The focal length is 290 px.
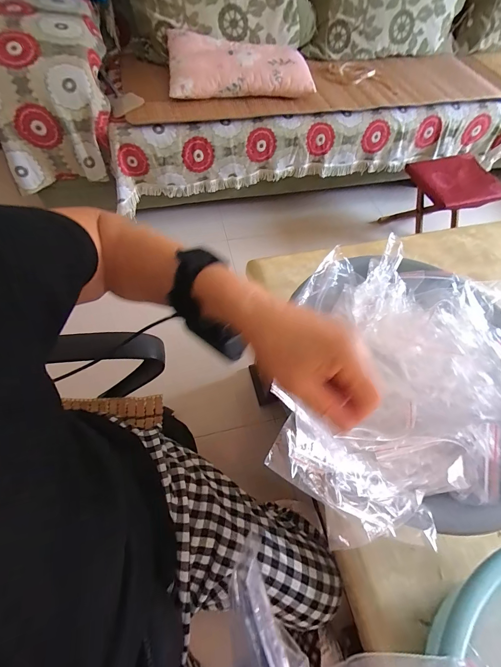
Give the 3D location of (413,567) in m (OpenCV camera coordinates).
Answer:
(0.208, 0.294, 0.394)

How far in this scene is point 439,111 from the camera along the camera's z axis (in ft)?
3.983

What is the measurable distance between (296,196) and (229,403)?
1.111m

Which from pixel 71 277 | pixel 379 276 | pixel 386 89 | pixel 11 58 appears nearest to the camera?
pixel 71 277

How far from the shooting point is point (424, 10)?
4.305 ft

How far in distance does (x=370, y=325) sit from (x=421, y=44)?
73.93 inches

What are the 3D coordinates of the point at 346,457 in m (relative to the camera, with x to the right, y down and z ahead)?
(0.095, 0.120, 0.298)

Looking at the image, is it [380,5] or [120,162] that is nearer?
[120,162]

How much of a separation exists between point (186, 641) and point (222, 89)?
138.4 centimetres

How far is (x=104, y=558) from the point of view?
0.910 feet

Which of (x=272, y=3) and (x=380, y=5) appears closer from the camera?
(x=272, y=3)

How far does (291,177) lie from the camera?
4.053ft

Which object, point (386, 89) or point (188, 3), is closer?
point (188, 3)

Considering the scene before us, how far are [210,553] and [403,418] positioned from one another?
30.4 cm

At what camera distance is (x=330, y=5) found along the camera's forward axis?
4.116 feet

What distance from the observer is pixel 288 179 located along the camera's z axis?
4.102ft

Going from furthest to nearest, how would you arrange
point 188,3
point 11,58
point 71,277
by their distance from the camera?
point 188,3 → point 11,58 → point 71,277

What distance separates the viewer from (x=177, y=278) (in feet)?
0.816

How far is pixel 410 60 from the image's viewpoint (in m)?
1.430

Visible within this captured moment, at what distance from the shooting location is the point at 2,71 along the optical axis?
805mm

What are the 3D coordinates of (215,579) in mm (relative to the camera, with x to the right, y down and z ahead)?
(-43, 300, 380)

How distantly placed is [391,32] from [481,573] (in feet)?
6.629

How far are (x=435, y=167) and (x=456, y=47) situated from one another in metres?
0.893
